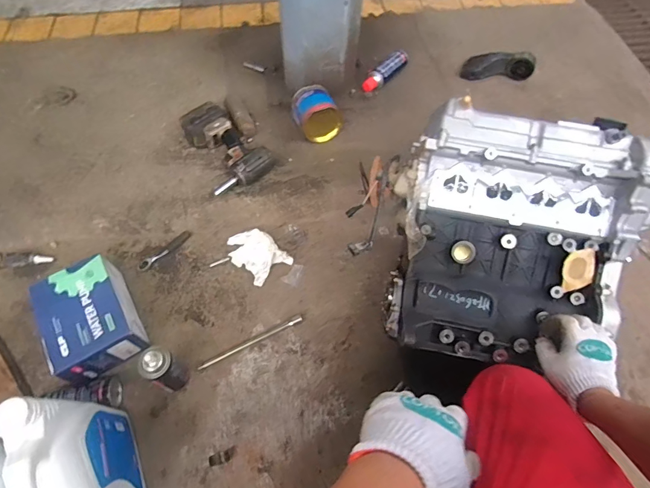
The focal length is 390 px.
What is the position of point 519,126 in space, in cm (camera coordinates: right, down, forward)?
(33.2, -20.2, 67.3)

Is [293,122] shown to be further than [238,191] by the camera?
Yes

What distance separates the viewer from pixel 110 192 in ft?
3.292

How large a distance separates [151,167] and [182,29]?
649mm

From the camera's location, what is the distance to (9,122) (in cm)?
109.5

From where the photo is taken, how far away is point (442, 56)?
130.7 cm

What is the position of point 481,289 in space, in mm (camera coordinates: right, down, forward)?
(282, 82, 721)

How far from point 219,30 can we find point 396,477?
1.454 m

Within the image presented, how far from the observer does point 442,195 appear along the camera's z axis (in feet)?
2.272

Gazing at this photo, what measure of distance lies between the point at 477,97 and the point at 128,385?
1280 millimetres

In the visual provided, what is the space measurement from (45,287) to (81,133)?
50.6 cm

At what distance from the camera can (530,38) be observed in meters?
1.338

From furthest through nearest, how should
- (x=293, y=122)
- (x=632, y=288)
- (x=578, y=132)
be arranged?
1. (x=293, y=122)
2. (x=632, y=288)
3. (x=578, y=132)

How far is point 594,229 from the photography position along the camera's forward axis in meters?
0.693

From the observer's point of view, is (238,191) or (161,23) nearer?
(238,191)

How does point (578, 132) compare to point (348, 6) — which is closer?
point (578, 132)

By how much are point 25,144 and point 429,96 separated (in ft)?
3.943

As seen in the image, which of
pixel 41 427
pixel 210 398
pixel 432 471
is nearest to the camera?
pixel 432 471

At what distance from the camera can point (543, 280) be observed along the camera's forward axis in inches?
28.72

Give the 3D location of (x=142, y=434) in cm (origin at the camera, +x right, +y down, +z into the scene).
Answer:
(-37.3, 38.6, 79.3)

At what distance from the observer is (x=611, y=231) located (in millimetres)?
674

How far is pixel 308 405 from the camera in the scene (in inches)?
32.81

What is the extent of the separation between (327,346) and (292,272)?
7.72 inches
